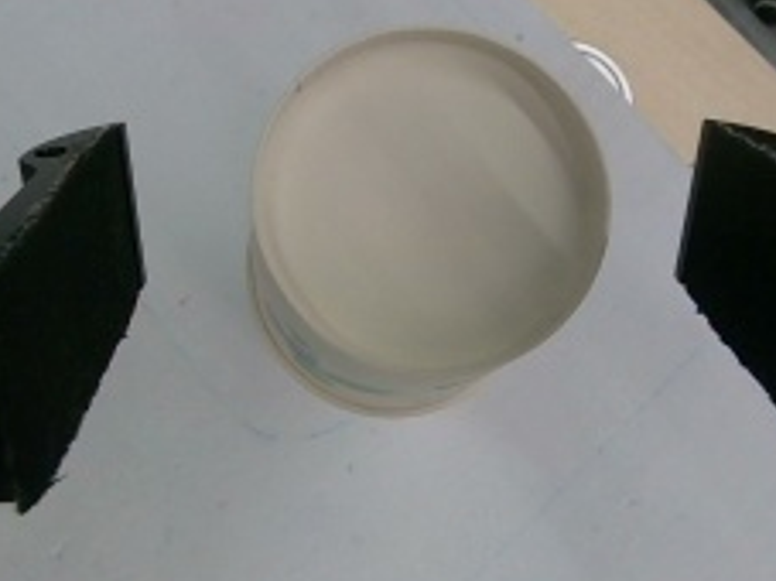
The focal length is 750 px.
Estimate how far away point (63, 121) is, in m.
0.299
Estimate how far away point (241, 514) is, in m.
0.268
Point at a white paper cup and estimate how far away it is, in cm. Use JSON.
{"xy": [429, 182], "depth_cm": 11.0}
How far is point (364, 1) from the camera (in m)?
0.314
